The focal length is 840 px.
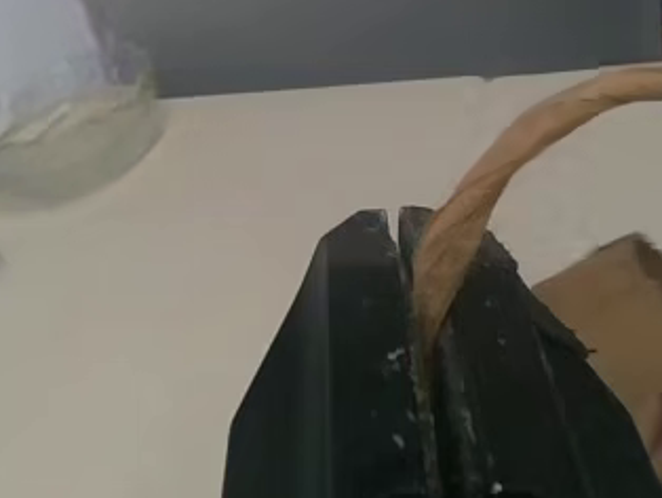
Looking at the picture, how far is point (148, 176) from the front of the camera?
25.65 inches

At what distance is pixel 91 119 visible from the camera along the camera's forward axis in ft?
2.177

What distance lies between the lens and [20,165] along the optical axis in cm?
65.0

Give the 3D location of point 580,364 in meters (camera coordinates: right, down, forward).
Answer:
(0.020, 0.009, 0.069)

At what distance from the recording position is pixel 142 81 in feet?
2.333

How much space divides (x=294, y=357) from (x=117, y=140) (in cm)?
62.6

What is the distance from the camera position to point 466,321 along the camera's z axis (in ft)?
0.230

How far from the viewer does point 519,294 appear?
0.073 m

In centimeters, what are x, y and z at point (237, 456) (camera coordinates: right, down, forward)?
(-0.7, 1.6, 6.6)

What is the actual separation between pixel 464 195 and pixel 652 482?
0.096 feet

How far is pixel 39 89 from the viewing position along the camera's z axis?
30.13 inches

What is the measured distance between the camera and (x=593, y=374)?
0.068 meters

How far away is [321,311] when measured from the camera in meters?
0.070

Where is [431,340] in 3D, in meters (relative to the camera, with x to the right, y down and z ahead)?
(0.008, 0.007, 0.070)
